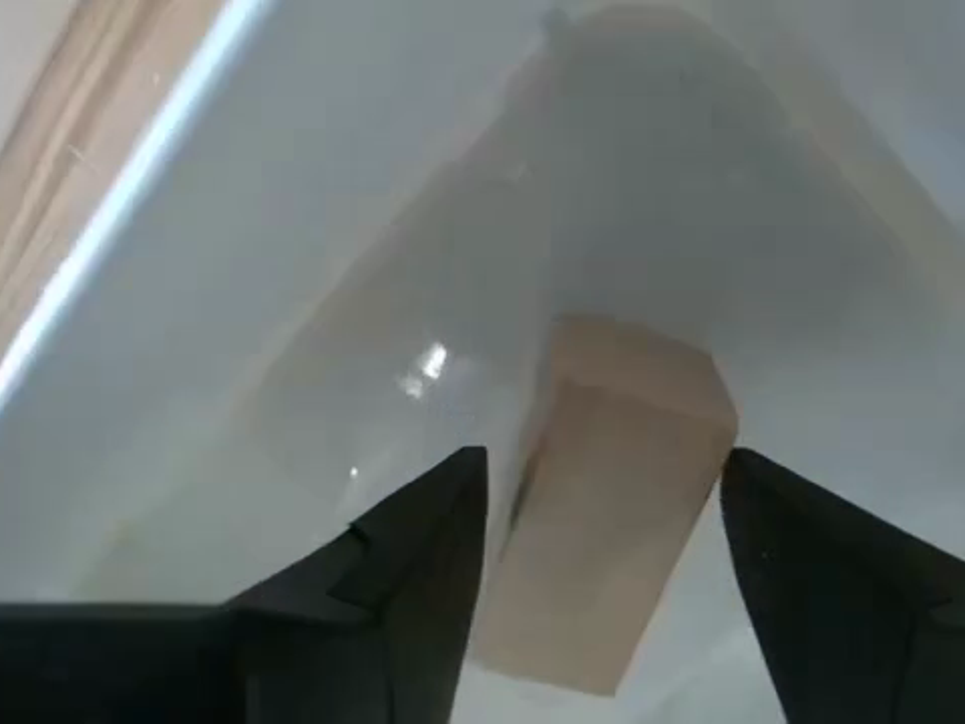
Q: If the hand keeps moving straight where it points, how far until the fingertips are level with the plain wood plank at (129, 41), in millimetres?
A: 25 millimetres forward.
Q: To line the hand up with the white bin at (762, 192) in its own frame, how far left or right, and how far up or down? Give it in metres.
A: The gripper should go 0.027 metres right and 0.045 metres up.
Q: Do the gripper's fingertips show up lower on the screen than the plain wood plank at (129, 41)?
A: Yes.
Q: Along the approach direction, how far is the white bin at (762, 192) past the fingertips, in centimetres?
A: Roughly 2.4 centimetres.
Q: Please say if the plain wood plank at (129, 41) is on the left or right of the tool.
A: Hmm, left.
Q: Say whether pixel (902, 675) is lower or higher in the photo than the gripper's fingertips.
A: In the photo, pixel (902, 675) appears lower than the gripper's fingertips.
